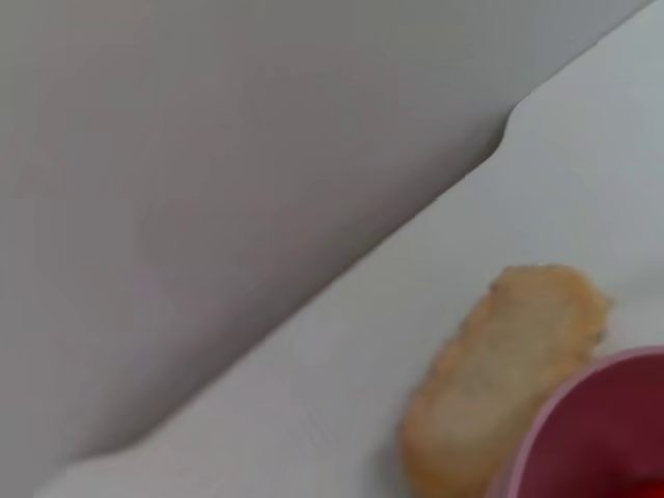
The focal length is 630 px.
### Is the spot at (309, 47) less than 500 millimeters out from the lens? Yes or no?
yes

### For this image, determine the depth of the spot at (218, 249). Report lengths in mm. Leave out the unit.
372

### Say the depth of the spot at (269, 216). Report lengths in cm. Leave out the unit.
39

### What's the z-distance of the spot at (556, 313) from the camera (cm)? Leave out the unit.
31

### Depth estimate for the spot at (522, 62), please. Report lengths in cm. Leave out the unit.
46

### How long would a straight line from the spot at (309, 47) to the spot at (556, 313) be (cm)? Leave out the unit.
19

